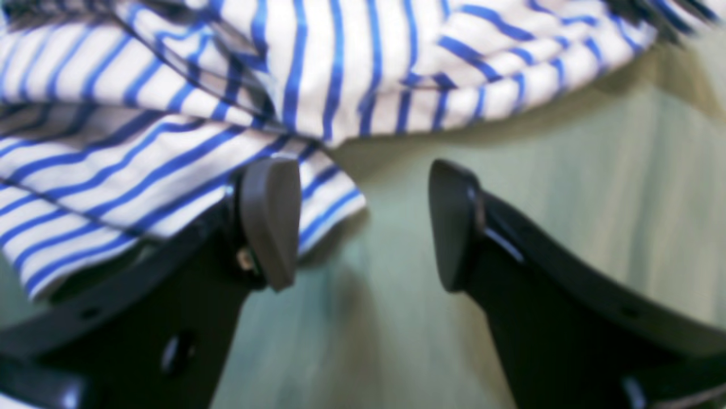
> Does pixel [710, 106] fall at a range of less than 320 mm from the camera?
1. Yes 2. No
1. Yes
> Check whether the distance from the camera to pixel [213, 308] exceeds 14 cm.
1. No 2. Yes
1. No
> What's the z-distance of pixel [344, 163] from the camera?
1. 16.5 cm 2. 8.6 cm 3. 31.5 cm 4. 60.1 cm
1. 16.5 cm
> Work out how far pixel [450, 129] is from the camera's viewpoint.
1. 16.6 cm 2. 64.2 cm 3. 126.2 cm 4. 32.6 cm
1. 16.6 cm
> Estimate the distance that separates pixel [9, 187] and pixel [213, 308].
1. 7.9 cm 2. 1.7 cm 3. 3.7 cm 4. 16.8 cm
4. 16.8 cm
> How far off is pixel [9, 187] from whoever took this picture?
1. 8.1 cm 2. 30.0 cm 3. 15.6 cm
3. 15.6 cm
